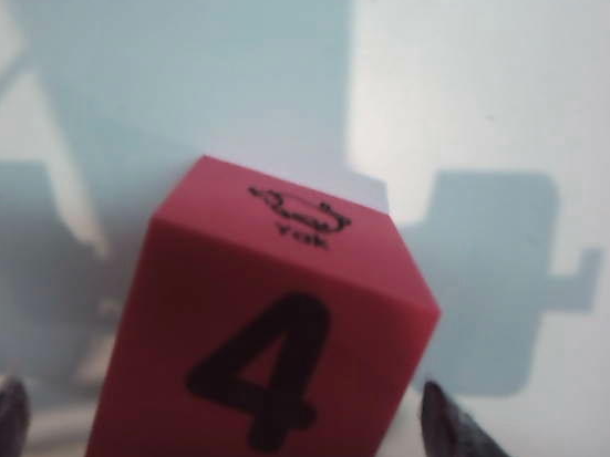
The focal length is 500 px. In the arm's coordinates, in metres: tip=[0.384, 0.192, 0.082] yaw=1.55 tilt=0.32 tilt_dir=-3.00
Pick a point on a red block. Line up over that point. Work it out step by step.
Red block: at (281, 313)
Going straight down, the gripper lands at: (222, 392)
Offset right in the picture: about 0.011 m
Offset up in the picture: about 0.019 m
Picture right, in the arm's axes = (cos(yaw), sin(yaw)) = (cos(1.55), sin(1.55)) = (0.021, 1.000)
Picture up, in the arm's axes = (-sin(yaw), cos(yaw)) = (-1.000, 0.021)
Move = offset right * picture right + offset up * picture up = 0.011 * (0.021, 1.000) + 0.019 * (-1.000, 0.021) = (-0.019, 0.011) m
Target = tip + move = (0.384, 0.192) + (-0.019, 0.011) = (0.365, 0.203) m
Distance to move = sqrt((-0.019)^2 + 0.011^2) = 0.022 m
Lined up before the move (within 0.02 m)? 0.022 >= 0.02, so no
